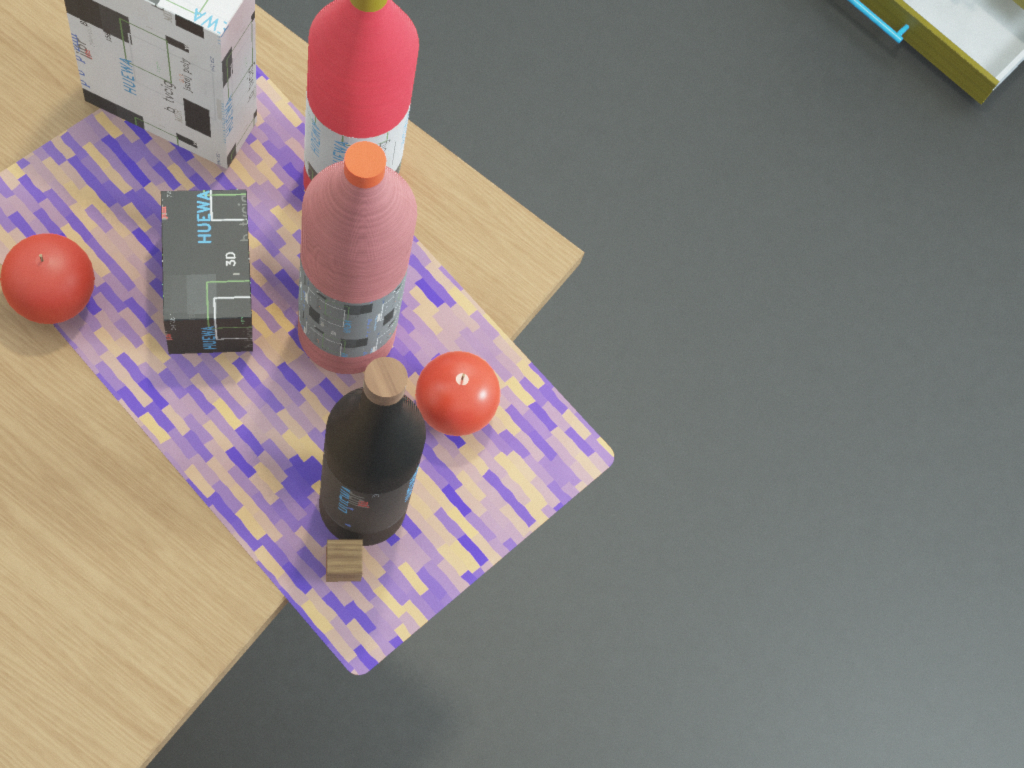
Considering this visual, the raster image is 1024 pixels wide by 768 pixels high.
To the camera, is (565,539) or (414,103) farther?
(414,103)

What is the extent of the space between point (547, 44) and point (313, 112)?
1.295 m

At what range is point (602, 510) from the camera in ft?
7.498

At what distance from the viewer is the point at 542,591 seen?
223.0 cm

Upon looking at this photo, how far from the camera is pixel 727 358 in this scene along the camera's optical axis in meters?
2.401

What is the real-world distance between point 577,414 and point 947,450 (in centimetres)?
114.0

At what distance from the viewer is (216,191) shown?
137.6 cm

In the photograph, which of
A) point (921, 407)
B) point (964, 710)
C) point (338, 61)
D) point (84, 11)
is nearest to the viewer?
point (338, 61)

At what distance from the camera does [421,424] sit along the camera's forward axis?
47.14 inches

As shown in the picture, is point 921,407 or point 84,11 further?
point 921,407

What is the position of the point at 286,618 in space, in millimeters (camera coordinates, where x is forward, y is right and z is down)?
(2165, -308, 320)

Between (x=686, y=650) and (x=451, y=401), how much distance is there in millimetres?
995

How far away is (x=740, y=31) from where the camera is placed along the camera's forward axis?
2.622m

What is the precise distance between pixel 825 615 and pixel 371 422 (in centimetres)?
130.0

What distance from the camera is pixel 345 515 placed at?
4.220ft

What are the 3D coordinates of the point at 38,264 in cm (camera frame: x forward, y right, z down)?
(133.2, -39.8, -10.0)

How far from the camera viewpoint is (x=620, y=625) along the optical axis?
2228 mm
